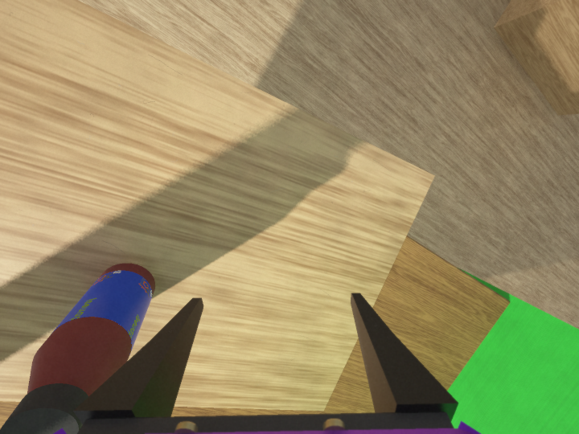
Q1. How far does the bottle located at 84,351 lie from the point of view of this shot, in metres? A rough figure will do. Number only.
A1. 0.14

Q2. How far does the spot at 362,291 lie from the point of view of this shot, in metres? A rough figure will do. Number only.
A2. 0.32

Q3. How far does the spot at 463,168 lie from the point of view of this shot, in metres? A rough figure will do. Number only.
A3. 1.46

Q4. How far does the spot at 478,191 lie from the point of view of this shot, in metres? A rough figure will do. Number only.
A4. 1.54

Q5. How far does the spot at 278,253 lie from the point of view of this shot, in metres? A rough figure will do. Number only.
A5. 0.28

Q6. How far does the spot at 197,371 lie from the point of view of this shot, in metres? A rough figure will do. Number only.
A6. 0.29

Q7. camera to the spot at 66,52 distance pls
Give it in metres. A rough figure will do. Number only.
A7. 0.19

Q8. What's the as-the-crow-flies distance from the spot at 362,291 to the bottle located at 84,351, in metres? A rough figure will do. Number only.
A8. 0.27

